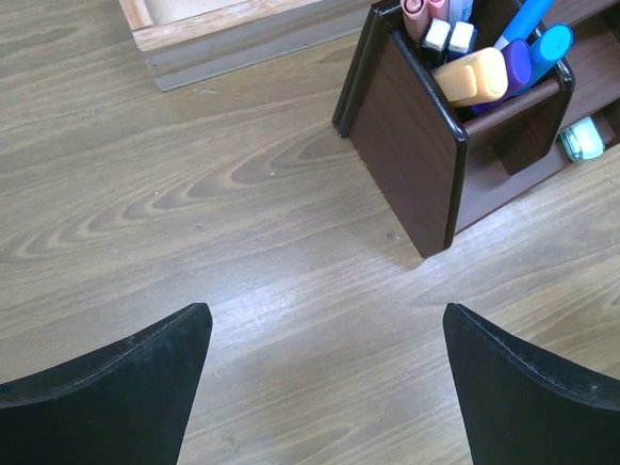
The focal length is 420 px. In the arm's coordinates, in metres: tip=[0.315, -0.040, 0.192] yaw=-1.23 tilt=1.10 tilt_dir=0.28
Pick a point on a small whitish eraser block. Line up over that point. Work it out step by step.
Small whitish eraser block: pixel (439, 32)
Going straight down, the gripper lands at: (310, 336)
Gap right in the picture ≈ 0.055 m
Gap up in the picture ≈ 0.138 m
Picture right, in the arm's axes = (cos(yaw), sin(yaw)) = (cos(-1.23), sin(-1.23)) = (0.334, -0.942)
Picture up, in the arm's axes = (-sin(yaw), cos(yaw)) = (0.942, 0.334)
Move = gap right * picture right + gap up * picture up = 0.055 * (0.334, -0.942) + 0.138 * (0.942, 0.334) = (0.148, -0.006) m
Target = tip + move = (0.315, -0.040) + (0.148, -0.006) = (0.463, -0.046) m
Length of the move = sqrt(0.148^2 + (-0.006)^2) = 0.148 m
Lined up before the move (within 0.02 m)? 0.148 >= 0.02, so no
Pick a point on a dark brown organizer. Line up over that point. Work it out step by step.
Dark brown organizer: pixel (445, 167)
Going straight down, the gripper lands at: (310, 336)
Gap right in the picture ≈ 0.072 m
Gap up in the picture ≈ 0.088 m
Picture right, in the arm's axes = (cos(yaw), sin(yaw)) = (cos(-1.23), sin(-1.23)) = (0.334, -0.942)
Picture up, in the arm's axes = (-sin(yaw), cos(yaw)) = (0.942, 0.334)
Move = gap right * picture right + gap up * picture up = 0.072 * (0.334, -0.942) + 0.088 * (0.942, 0.334) = (0.107, -0.038) m
Target = tip + move = (0.315, -0.040) + (0.107, -0.038) = (0.422, -0.078) m
Length of the move = sqrt(0.107^2 + (-0.038)^2) = 0.114 m
Lined up before the move (within 0.02 m)? 0.114 >= 0.02, so no
